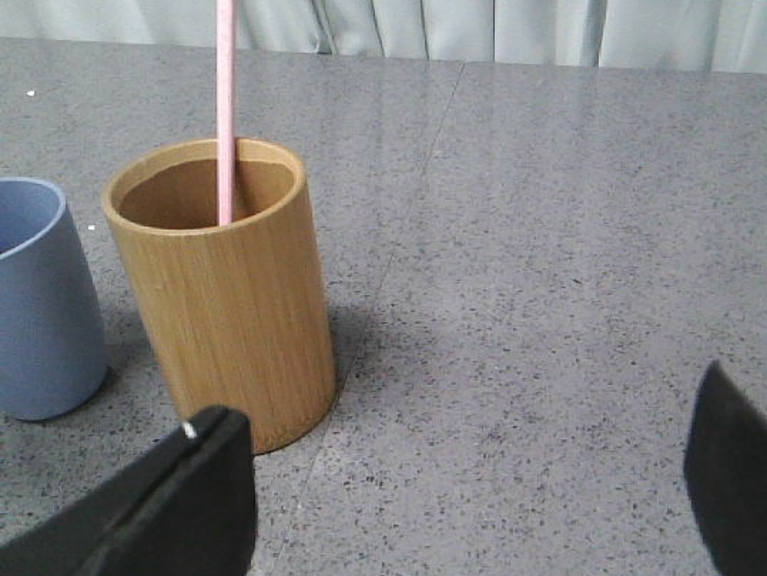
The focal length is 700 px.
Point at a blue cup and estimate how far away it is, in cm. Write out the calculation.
Position in the image: (52, 332)
Opposite edges: (53, 184), (53, 415)
Span in pixels = 415 - 184 = 231 px
Actual span ≈ 11.6 cm
Depth = focal length * actual span / span in pixels = 700 * 11.6 / 231 = 35.2 cm
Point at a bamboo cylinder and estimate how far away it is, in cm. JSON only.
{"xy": [230, 295], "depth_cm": 28.4}
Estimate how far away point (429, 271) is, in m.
0.456
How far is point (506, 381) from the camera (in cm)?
37.8
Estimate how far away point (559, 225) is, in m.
0.497
